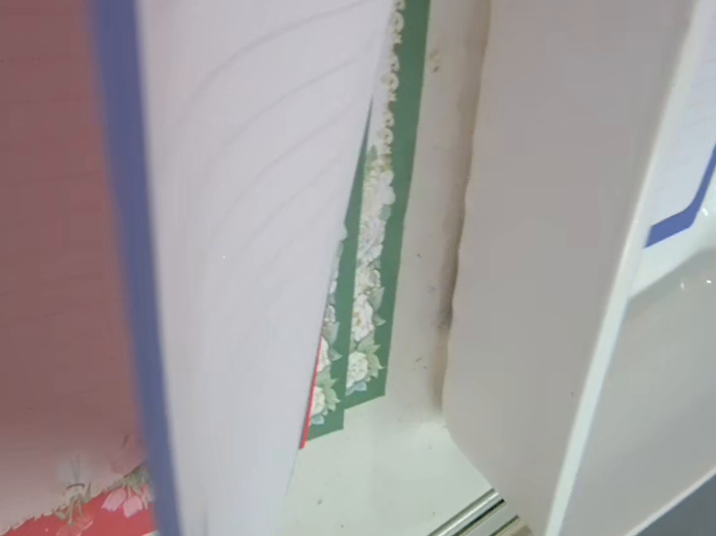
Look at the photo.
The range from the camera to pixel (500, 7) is 8 inches.
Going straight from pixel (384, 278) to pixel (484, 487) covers 8 inches.
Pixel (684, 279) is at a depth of 16 inches.
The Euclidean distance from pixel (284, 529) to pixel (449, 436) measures 4 inches.
